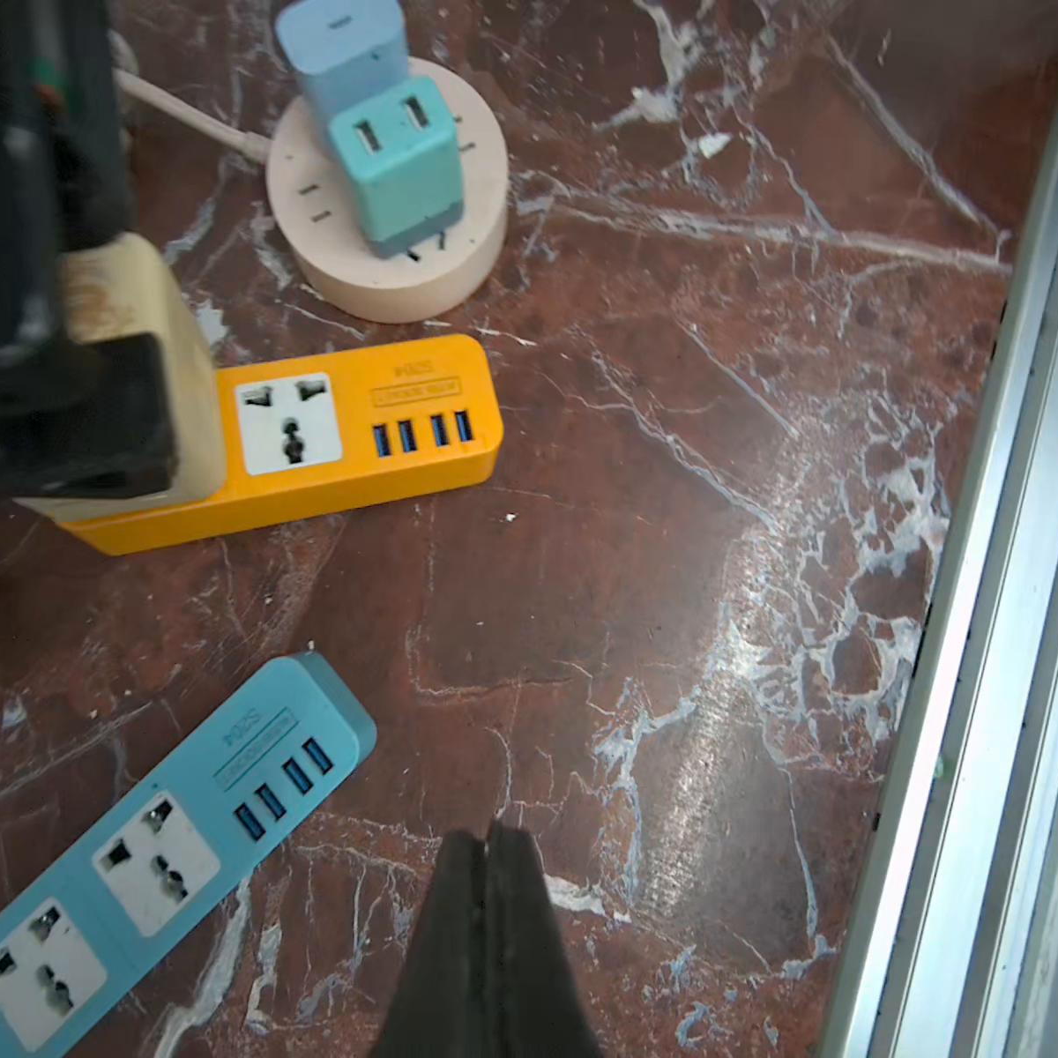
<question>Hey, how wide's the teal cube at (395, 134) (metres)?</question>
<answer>0.039</answer>
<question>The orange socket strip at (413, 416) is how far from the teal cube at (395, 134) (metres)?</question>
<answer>0.088</answer>
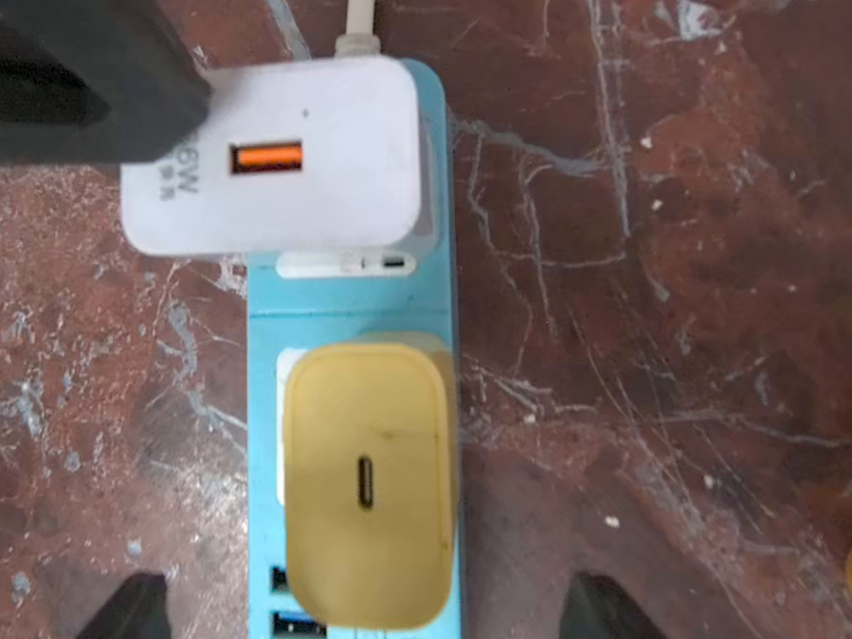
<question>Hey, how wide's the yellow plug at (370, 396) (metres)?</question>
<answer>0.029</answer>
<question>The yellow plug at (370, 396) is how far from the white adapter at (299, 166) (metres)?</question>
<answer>0.037</answer>
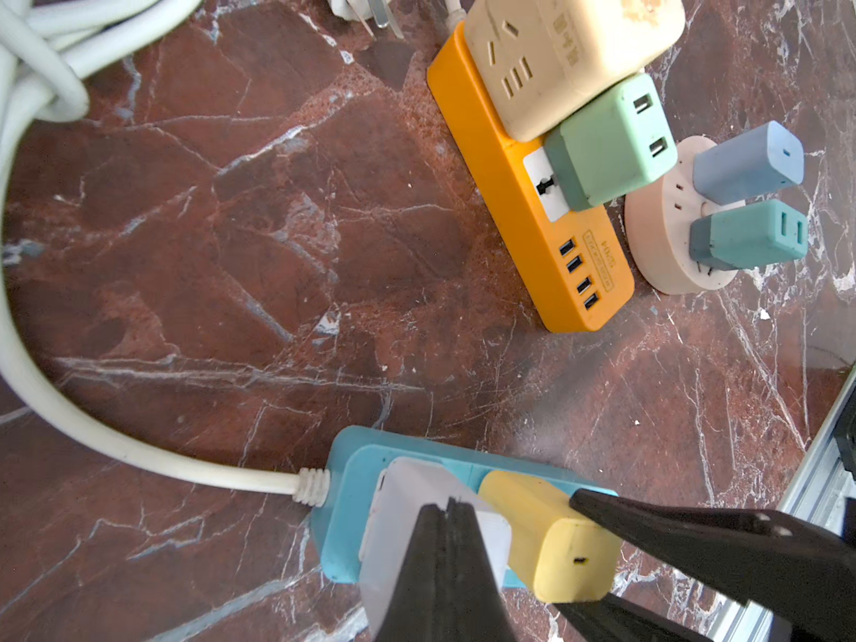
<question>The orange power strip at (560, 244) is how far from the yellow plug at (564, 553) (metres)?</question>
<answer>0.132</answer>
